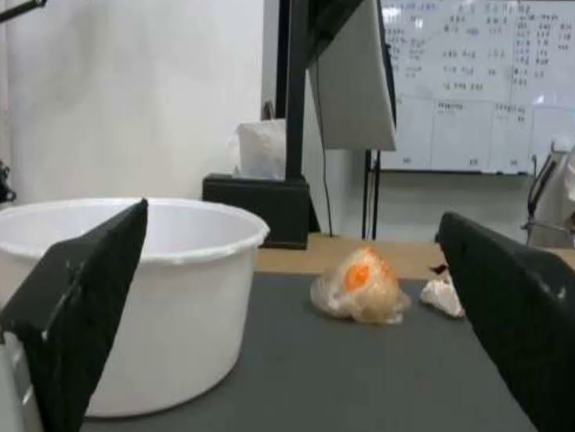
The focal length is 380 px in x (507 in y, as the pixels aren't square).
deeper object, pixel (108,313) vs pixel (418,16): Pixel (418,16)
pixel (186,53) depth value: 79.3 centimeters
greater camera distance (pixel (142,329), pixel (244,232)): Pixel (244,232)
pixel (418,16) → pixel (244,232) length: 282.7 centimeters
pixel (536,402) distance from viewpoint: 9.0 centimeters
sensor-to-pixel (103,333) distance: 9.3 centimeters
